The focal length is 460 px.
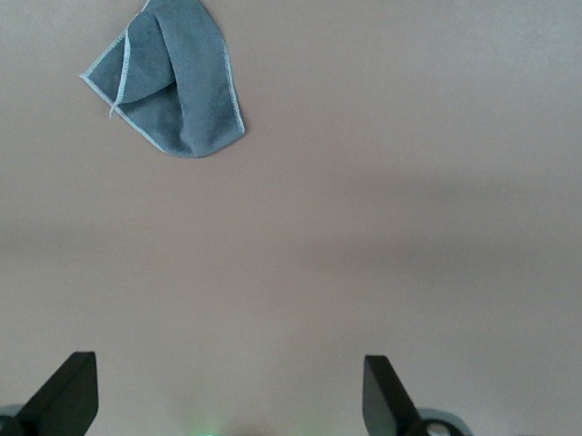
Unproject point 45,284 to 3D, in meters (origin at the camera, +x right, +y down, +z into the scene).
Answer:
(-0.341, 0.092, 0.612)

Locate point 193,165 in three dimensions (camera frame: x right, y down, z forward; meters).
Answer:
(-0.126, -0.067, 0.575)

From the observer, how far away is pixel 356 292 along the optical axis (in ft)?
2.12

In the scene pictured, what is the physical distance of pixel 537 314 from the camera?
0.68 m

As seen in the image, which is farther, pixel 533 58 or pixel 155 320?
pixel 155 320

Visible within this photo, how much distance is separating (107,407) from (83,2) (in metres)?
0.57

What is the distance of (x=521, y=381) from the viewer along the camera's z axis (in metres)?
0.71

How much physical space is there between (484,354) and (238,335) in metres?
0.36

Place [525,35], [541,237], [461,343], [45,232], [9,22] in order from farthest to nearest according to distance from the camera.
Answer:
1. [461,343]
2. [541,237]
3. [45,232]
4. [525,35]
5. [9,22]

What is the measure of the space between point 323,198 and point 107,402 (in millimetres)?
450

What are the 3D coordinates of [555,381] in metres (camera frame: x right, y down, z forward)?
(0.400, 0.248, 0.719)

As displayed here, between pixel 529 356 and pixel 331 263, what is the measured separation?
341 mm

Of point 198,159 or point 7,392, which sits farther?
point 7,392

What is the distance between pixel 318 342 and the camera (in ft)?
2.20

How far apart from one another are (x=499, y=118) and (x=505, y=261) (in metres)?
0.20

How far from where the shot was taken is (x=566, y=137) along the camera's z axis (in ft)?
1.96

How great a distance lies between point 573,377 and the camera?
0.72 m

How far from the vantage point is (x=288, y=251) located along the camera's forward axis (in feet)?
2.04

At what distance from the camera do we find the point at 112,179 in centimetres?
57.3

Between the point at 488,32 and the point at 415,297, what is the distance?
1.174 ft

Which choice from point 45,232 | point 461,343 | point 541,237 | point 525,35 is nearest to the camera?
point 525,35

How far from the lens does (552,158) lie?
0.60m

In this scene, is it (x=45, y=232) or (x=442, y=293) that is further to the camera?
(x=442, y=293)
